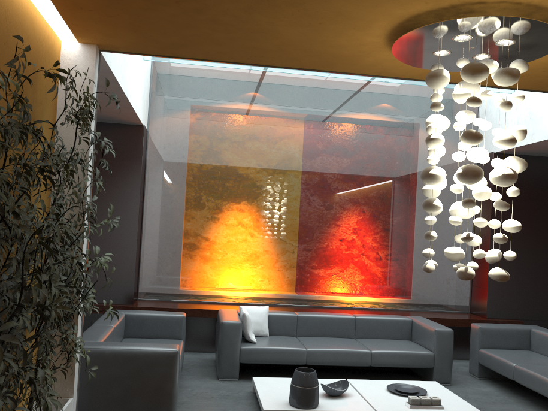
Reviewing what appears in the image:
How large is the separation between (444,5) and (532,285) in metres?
5.99

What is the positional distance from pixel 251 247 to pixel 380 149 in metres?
2.43

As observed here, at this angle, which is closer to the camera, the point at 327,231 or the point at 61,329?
the point at 61,329

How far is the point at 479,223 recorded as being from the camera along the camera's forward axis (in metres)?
3.30

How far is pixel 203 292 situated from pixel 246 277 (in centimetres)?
65

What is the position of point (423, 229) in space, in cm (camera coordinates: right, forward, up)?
(226, 807, -37)

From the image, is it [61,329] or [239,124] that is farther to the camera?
[239,124]

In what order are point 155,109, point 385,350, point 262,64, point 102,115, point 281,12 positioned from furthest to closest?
point 155,109 → point 102,115 → point 385,350 → point 262,64 → point 281,12

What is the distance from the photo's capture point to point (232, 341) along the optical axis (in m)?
5.86

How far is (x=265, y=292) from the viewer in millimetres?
7713

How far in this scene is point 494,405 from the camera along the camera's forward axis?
5.56 metres

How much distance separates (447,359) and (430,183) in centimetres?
368

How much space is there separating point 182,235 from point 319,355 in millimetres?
2734

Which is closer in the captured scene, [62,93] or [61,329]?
[61,329]

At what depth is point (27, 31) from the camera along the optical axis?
10.4 feet

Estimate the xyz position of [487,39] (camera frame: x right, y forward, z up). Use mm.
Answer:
(1301, 3276, 1008)

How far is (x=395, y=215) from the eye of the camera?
803 centimetres

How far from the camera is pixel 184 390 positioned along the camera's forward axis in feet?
17.8

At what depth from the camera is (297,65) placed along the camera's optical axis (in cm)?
418

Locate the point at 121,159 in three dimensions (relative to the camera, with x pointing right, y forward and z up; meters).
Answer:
(-2.02, 7.04, 0.62)

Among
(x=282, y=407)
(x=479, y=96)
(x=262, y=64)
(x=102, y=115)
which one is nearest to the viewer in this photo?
(x=479, y=96)

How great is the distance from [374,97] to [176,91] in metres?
2.94

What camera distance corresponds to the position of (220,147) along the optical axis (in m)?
7.70
